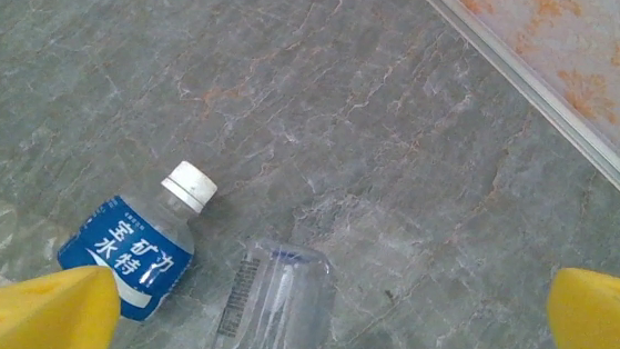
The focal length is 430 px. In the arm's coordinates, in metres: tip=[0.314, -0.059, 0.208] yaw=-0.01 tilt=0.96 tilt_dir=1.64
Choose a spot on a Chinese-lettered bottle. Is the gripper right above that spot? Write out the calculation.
Chinese-lettered bottle: pixel (140, 240)
Spot straight below the gripper: (369, 336)
Gap right in the image ~ -0.123 m
Gap up in the image ~ 0.046 m
Image right, in the arm's axes = (cos(yaw), sin(yaw)) = (cos(-0.01), sin(-0.01)) = (1.000, -0.010)
Image up, in the arm's axes = (-sin(yaw), cos(yaw)) = (0.010, 1.000)
Move = gap right * image right + gap up * image up = -0.123 * (1.000, -0.010) + 0.046 * (0.010, 1.000) = (-0.123, 0.047) m
Target = tip + move = (0.314, -0.059) + (-0.123, 0.047) = (0.191, -0.012) m
Distance to move = sqrt((-0.123)**2 + 0.047**2) = 0.132 m
Lined up (within 0.02 m)? 0.132 >= 0.02, so no
